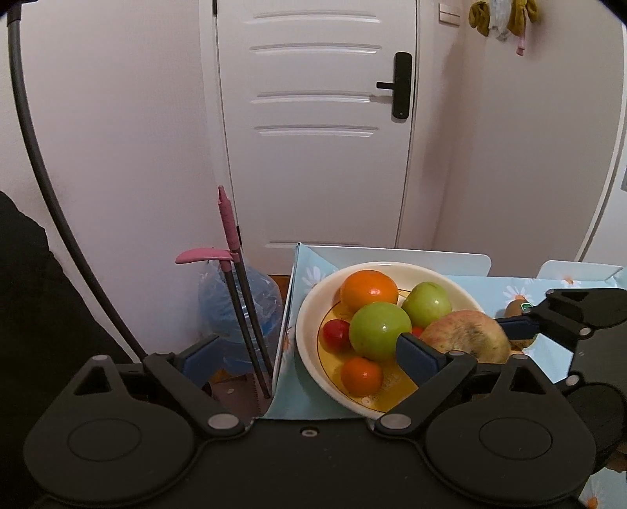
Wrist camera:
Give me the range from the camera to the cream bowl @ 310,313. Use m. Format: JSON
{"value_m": 0.287}
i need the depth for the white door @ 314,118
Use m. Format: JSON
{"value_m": 1.025}
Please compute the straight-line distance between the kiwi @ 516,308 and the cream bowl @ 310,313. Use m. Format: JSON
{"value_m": 0.241}
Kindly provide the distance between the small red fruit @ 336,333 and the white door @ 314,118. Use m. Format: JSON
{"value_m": 1.000}
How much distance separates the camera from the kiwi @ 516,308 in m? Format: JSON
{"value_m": 0.277}
